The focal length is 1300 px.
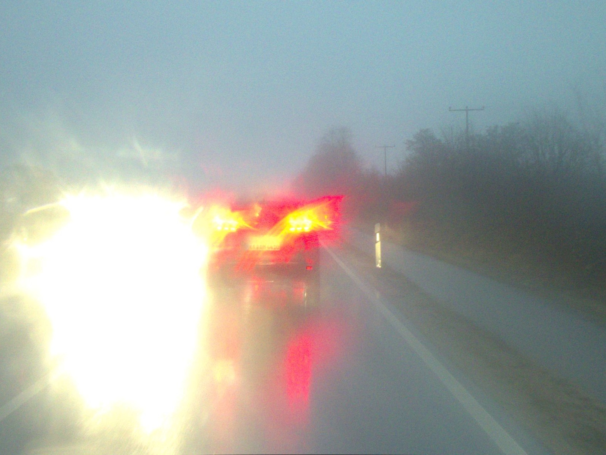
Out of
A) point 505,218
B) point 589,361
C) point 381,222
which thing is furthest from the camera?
point 505,218

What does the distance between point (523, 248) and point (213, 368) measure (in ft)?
61.2

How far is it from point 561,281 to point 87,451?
21.4m

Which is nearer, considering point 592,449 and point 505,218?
point 592,449

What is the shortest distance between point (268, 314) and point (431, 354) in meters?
5.82

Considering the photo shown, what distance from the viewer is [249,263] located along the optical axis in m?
18.8

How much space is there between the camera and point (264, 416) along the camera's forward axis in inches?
738

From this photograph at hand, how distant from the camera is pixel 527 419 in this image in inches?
387

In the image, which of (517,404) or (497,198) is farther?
(497,198)

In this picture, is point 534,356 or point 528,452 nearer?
point 528,452

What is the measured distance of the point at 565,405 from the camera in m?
10.6

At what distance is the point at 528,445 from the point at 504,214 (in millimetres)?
35308

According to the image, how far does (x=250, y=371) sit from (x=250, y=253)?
1.69 metres

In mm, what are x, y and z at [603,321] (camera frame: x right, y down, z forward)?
(4539, 1415, 19634)

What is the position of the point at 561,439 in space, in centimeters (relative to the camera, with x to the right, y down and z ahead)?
(177, 144, 889)

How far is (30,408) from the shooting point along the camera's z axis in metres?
9.72

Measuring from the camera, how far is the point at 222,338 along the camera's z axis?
740 inches

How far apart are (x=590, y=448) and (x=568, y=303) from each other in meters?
14.3

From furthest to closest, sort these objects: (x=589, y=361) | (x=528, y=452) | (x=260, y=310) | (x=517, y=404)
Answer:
1. (x=260, y=310)
2. (x=589, y=361)
3. (x=517, y=404)
4. (x=528, y=452)

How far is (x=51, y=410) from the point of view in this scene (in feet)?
32.4

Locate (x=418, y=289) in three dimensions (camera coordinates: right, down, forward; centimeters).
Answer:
(223, 118, 2503)

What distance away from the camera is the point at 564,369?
13299mm

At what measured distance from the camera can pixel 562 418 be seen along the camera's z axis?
10.1m
